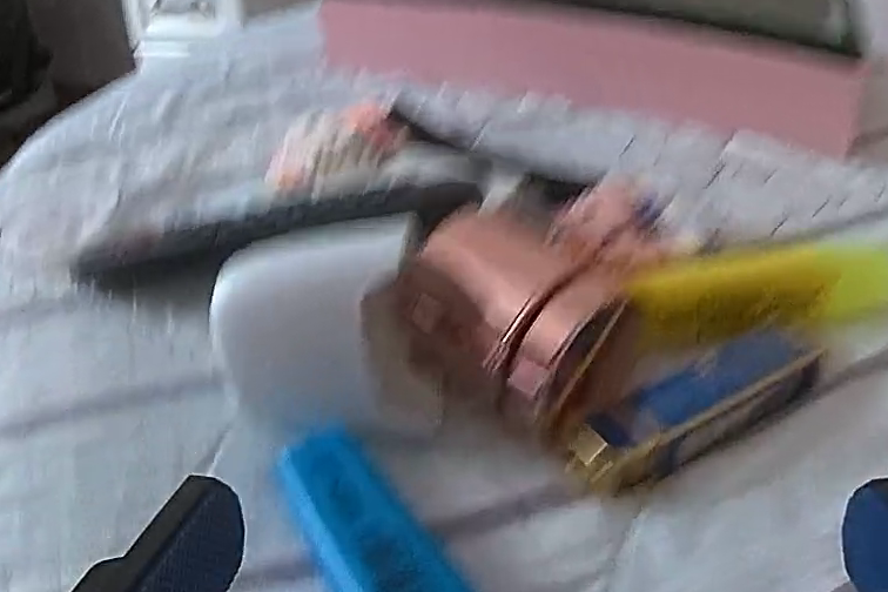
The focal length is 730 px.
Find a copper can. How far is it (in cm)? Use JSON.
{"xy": [523, 327], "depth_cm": 16.8}
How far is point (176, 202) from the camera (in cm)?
26.9
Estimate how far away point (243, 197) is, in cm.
27.3
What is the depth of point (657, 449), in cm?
16.8
